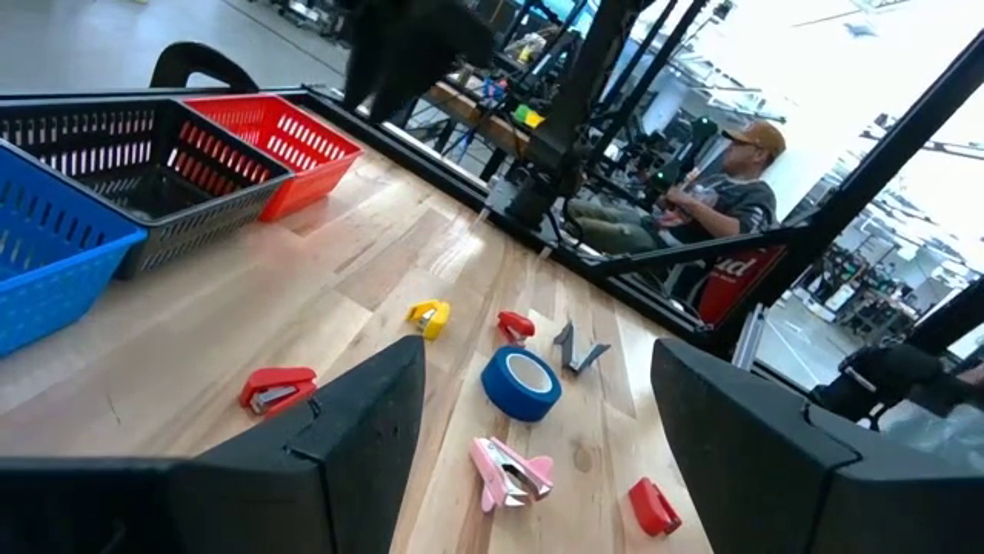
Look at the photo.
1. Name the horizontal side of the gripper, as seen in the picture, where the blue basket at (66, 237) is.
left
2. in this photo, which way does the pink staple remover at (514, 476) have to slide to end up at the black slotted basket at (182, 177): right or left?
left
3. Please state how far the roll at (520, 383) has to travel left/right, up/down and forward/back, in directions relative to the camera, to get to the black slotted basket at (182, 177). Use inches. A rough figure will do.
10 left, 6 up, 0 forward
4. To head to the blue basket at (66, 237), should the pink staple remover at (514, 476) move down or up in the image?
up
